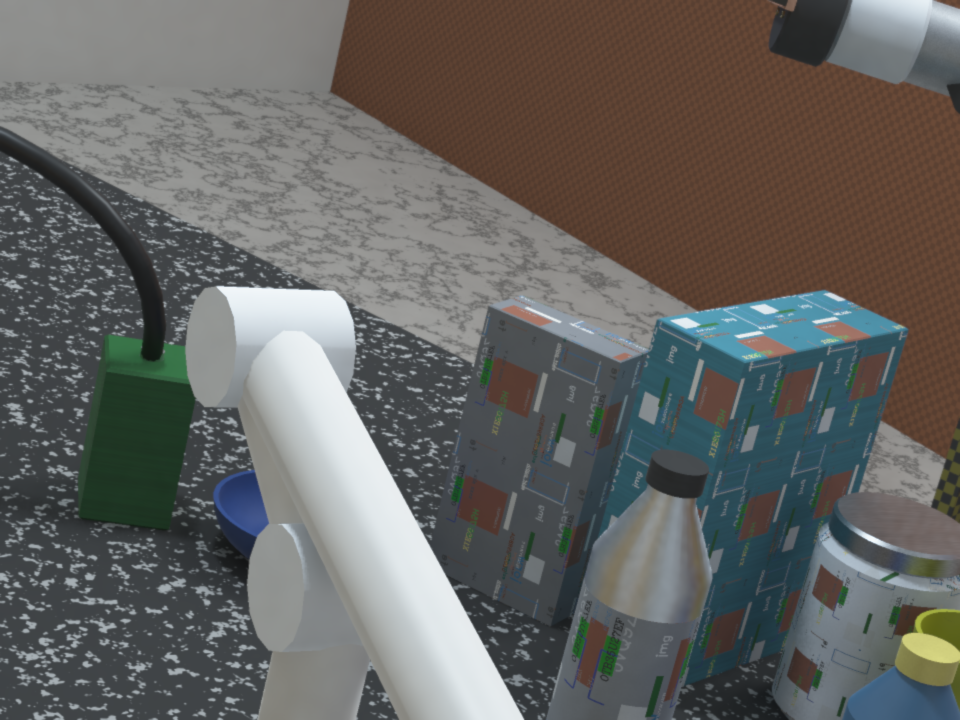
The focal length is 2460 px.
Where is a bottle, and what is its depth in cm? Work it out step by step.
Position in the image: (639, 603)
Edge pixels: (584, 577), (702, 610)
Span in the image = sqrt((702 - 584)^2 + (610 - 577)^2) = 123 px
Actual span ≈ 6.2 cm
Distance = focal length * actual span / span in the image = 2460 * 6.2 / 123 = 124.0 cm
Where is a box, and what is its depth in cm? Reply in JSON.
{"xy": [762, 446], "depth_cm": 138.7}
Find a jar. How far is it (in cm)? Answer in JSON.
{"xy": [864, 599], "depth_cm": 137.2}
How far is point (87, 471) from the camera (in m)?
1.444
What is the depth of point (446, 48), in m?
5.268
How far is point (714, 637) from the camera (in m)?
1.436
